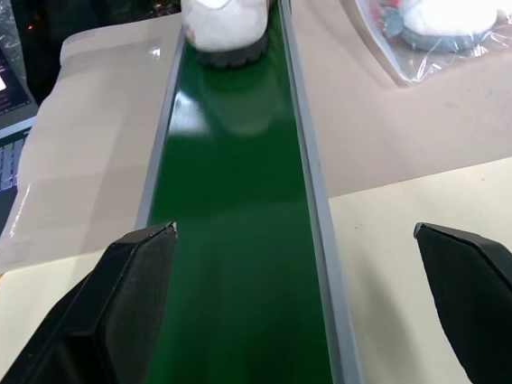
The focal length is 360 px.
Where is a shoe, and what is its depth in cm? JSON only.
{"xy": [225, 26], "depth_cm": 24.4}
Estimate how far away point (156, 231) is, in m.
0.09
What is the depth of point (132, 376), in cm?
6.9
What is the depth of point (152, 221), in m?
0.17
